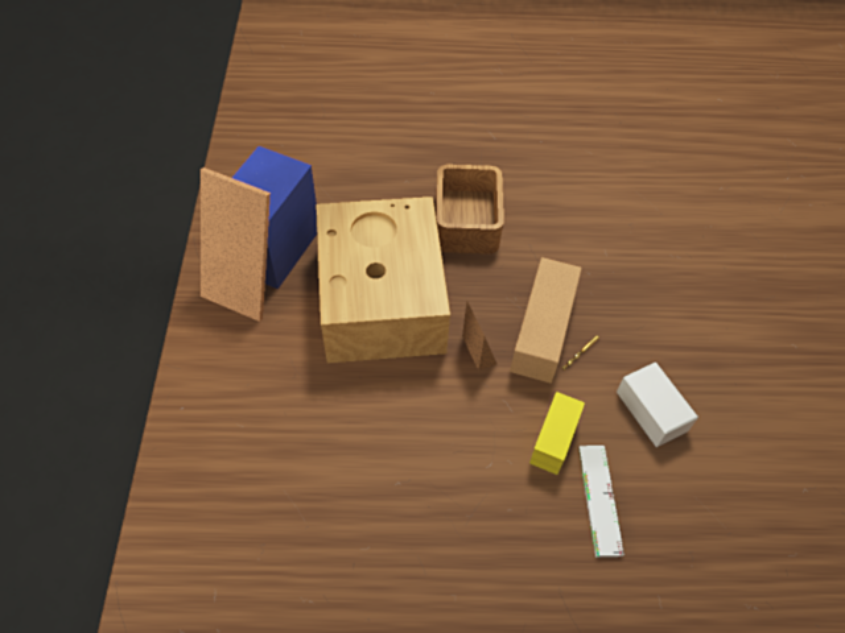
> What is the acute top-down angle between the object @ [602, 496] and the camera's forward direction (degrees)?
4°
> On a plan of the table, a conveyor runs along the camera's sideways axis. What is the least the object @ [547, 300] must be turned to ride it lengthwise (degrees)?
73°
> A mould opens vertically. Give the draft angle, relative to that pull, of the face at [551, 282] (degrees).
90°
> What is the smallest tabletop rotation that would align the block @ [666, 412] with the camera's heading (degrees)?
29°
